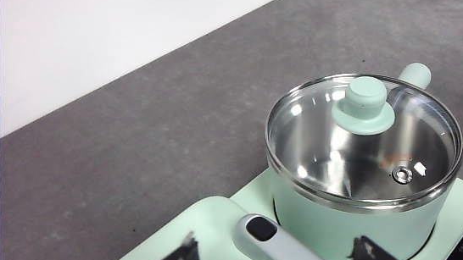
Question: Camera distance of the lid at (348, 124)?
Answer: About 11.8in.

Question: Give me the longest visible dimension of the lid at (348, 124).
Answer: About 6.0in.

